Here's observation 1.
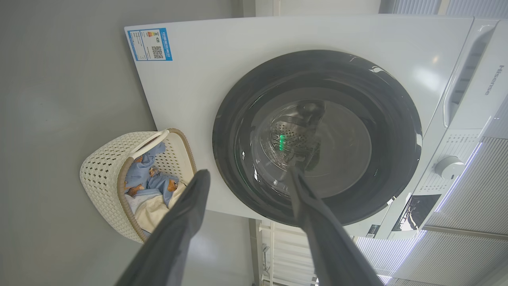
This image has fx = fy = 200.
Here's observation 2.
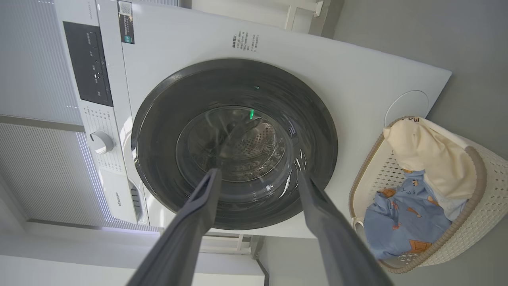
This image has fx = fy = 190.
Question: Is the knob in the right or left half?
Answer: left

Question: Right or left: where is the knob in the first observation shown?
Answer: right

